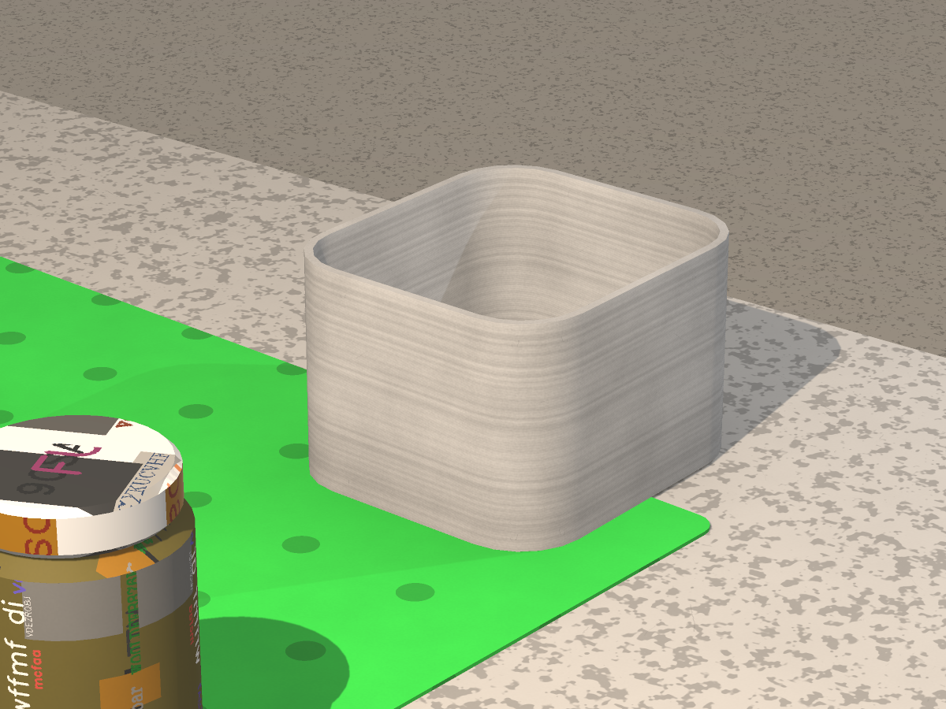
Quick check: width of the bin, in cm? approx. 15.0cm
Can you tell how far the bin is from the camera, in cm? approx. 102.4cm
